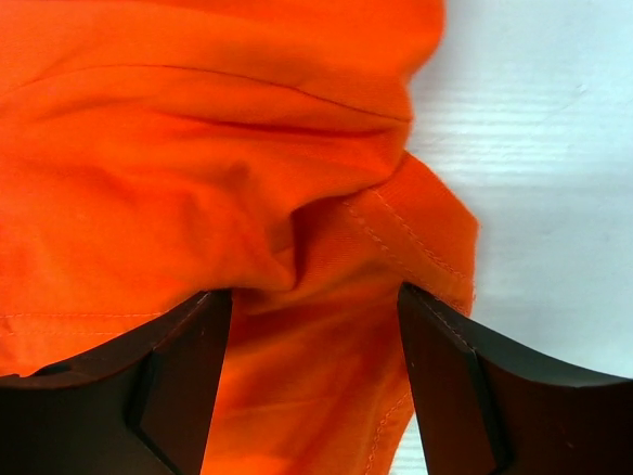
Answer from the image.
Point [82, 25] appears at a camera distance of 0.13 m.
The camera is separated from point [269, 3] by 0.13 m.
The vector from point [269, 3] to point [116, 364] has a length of 0.11 m.
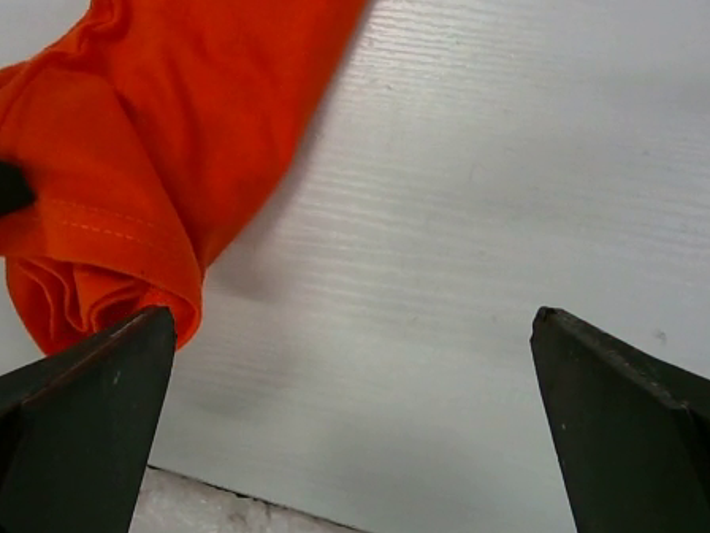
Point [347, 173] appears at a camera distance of 0.24 m.
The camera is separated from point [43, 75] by 0.21 m.
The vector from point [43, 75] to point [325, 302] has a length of 0.13 m.
